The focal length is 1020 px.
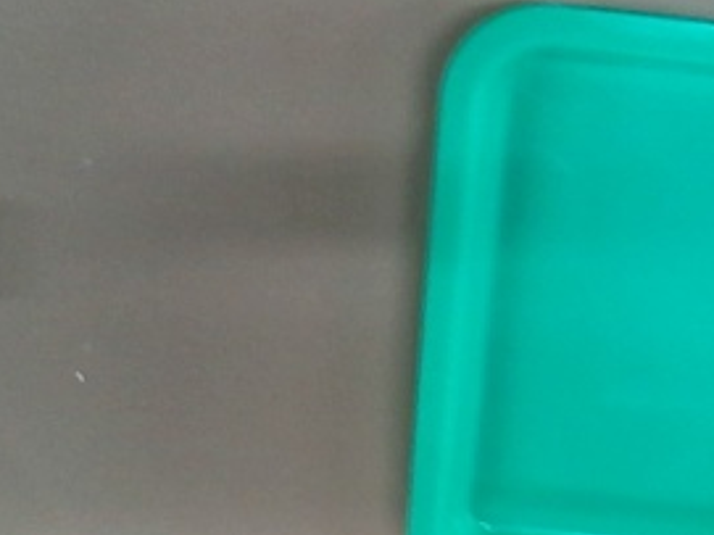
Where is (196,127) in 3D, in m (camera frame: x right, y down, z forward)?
(-0.061, -0.054, 0.409)

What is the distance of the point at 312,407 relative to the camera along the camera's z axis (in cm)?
44.9

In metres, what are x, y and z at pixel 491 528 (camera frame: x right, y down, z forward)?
(0.060, 0.117, 0.456)

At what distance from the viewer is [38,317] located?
45.4 centimetres

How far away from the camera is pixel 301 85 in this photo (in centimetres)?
39.5

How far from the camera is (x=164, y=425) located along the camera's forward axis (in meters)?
0.465

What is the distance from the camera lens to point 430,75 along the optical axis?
0.384 m

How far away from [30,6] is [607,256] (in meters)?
0.239

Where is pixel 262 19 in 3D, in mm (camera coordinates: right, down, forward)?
(-34, -92, 388)

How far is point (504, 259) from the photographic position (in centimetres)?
40.7

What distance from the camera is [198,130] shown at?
0.409m

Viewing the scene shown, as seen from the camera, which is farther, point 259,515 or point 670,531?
point 259,515

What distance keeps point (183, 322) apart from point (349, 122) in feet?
0.374

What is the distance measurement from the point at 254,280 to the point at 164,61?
0.306 ft

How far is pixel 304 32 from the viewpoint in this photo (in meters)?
0.387

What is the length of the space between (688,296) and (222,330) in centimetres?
19.4

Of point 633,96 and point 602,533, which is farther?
point 602,533

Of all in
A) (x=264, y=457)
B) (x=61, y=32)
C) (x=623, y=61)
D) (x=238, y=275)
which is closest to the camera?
(x=623, y=61)

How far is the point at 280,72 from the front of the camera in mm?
394

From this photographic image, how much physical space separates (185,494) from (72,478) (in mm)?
51

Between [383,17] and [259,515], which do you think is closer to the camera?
[383,17]

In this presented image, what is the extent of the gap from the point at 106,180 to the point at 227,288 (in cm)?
6.4

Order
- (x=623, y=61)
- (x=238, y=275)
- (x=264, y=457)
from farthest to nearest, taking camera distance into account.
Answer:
(x=264, y=457)
(x=238, y=275)
(x=623, y=61)
